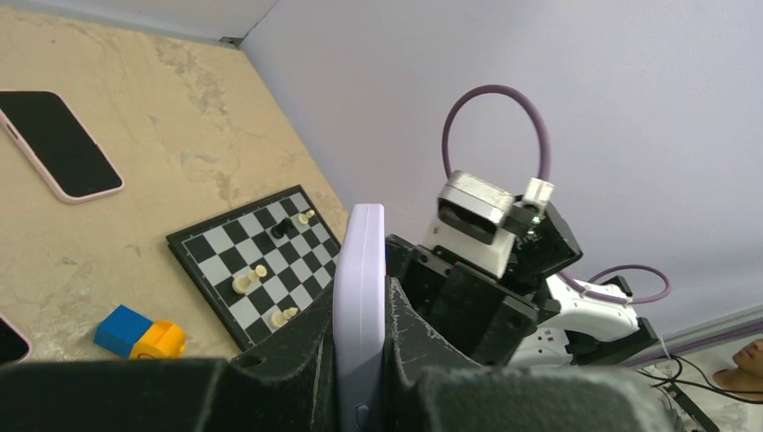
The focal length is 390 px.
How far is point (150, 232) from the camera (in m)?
0.50
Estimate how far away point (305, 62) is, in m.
0.88
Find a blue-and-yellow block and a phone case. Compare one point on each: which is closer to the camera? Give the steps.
Blue-and-yellow block: at (136, 337), depth ≈ 39.0 cm
Phone case: at (72, 200), depth ≈ 43.9 cm
Depths: 39.0 < 43.9
Closer: blue-and-yellow block
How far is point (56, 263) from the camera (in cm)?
40.4
